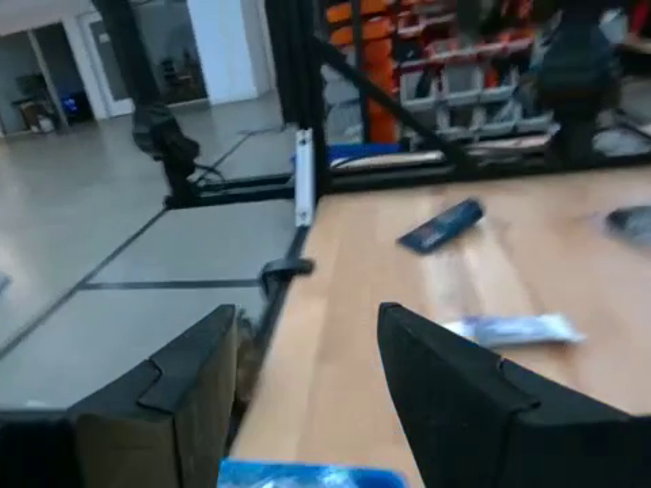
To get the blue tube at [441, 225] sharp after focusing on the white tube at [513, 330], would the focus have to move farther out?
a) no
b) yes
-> b) yes
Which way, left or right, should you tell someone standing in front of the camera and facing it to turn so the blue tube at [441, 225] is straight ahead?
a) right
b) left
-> b) left
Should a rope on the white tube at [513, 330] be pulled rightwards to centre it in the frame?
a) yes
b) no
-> b) no
